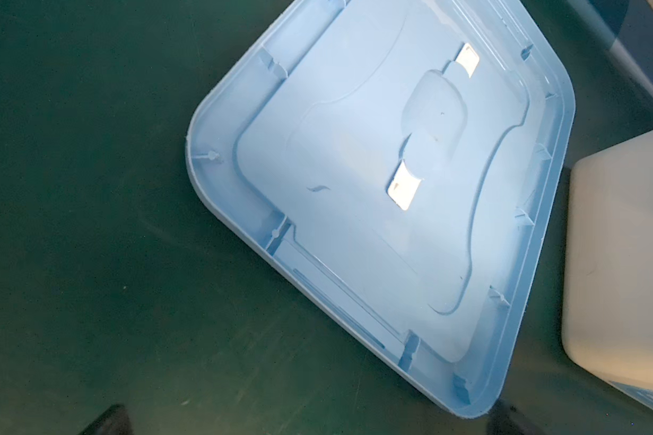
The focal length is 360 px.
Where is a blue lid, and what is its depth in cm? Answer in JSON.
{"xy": [379, 170], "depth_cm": 22.5}
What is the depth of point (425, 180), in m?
0.24
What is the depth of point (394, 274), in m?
0.22
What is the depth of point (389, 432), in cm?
20.2
